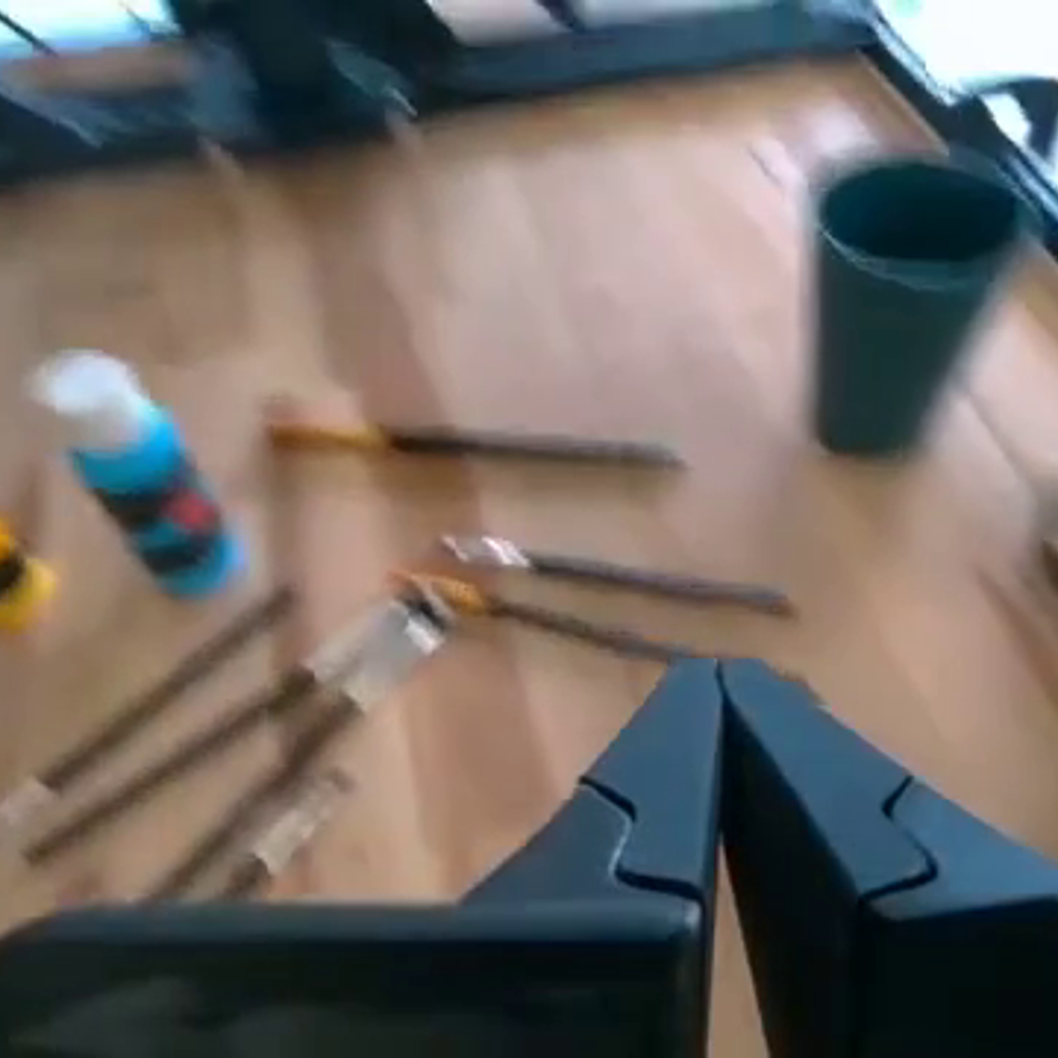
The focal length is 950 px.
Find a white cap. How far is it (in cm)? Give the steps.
Location: (86, 386)
Edges: (60, 355), (134, 446)
Span in the image = √((134 - 60)² + (446 - 355)²) = 117 px
Actual span ≈ 3.7 cm
Distance from the camera = focal length · actual span / span in the image = 950 · 3.7 / 117 = 30.0 cm
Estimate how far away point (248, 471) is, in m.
0.41
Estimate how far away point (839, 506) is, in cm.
39.4
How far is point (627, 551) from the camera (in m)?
0.38
